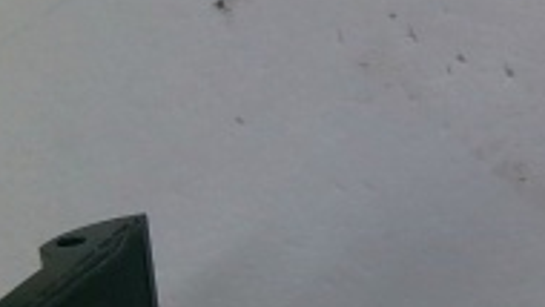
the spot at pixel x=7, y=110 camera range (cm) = 19.5
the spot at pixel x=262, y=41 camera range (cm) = 19.0
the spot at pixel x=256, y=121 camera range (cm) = 17.5
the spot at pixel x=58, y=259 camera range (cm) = 8.3
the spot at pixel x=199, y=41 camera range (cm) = 19.4
